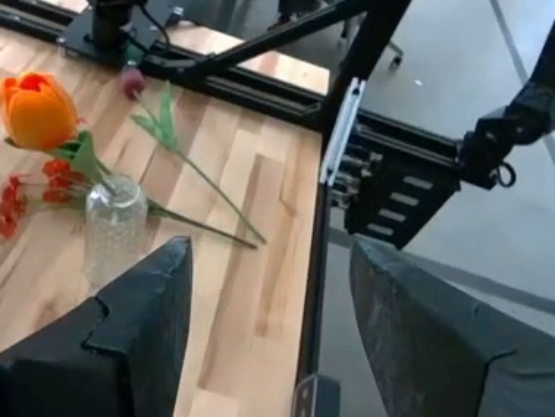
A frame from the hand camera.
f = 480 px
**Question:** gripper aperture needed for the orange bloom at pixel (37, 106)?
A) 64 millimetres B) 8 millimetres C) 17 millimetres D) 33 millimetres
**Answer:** D) 33 millimetres

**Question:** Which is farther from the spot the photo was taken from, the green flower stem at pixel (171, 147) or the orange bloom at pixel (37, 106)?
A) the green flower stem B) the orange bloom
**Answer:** A) the green flower stem

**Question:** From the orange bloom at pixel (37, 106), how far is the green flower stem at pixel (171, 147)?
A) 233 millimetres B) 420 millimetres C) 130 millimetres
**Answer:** B) 420 millimetres

